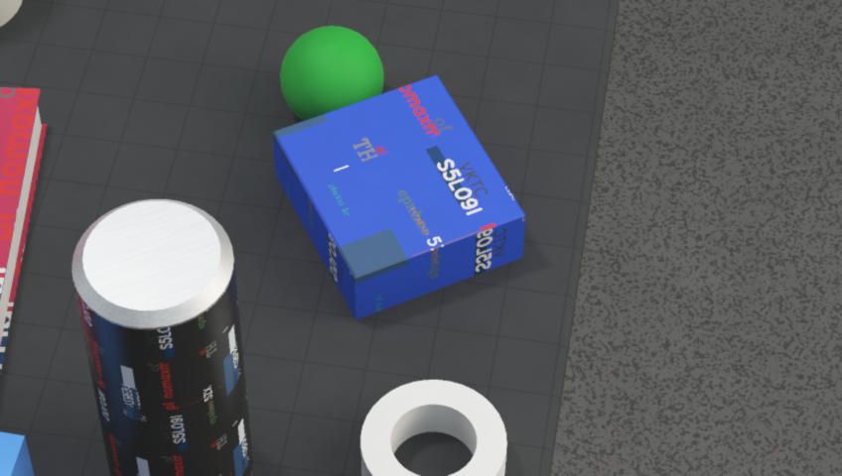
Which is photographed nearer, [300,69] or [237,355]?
[237,355]

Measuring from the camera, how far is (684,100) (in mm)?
1854

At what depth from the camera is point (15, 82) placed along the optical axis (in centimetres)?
97.0

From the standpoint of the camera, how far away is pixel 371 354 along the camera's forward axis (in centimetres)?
88.6

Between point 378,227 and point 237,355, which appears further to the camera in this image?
point 378,227

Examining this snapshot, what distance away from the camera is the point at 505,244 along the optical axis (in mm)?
902

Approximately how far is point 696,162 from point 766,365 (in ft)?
0.65

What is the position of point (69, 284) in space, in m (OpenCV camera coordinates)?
(-0.140, 0.018, 0.906)

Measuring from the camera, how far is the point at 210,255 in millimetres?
747

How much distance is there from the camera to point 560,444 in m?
1.65

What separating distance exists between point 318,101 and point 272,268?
0.07 metres

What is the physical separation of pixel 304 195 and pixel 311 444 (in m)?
0.10

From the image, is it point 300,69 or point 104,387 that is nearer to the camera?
point 104,387

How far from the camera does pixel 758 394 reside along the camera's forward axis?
5.514 feet

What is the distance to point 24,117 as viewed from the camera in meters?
0.93

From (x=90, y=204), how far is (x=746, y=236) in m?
0.92

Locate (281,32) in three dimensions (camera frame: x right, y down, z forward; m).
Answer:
(-0.060, -0.089, 0.989)
